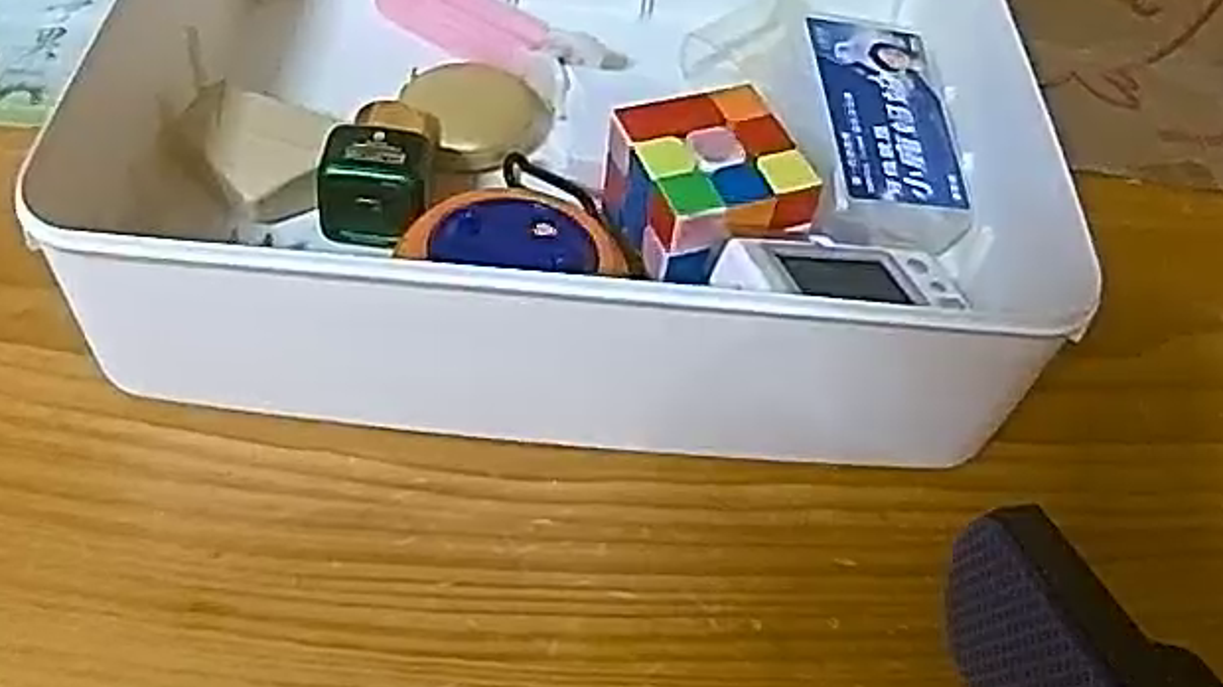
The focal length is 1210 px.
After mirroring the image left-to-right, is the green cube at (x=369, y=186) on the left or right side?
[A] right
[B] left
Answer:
[A] right
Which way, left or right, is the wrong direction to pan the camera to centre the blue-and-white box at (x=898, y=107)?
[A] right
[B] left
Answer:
[B] left
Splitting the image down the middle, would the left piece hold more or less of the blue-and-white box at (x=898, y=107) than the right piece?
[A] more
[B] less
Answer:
[B] less
